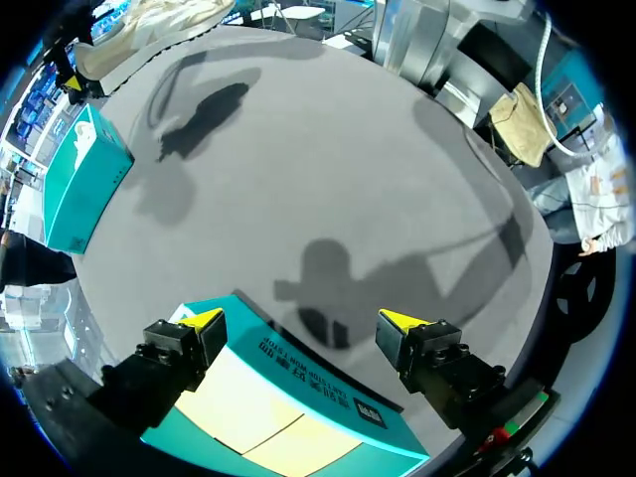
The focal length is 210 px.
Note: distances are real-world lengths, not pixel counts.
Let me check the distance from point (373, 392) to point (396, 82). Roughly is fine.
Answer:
66 centimetres
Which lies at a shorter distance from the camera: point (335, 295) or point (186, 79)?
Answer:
point (335, 295)
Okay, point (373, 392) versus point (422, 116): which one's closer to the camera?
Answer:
point (373, 392)
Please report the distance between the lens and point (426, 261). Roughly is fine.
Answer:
31 centimetres
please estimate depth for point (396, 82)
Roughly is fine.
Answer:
38 centimetres
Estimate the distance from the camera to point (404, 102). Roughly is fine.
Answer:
37 centimetres
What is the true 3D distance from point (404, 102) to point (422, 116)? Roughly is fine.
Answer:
5 centimetres
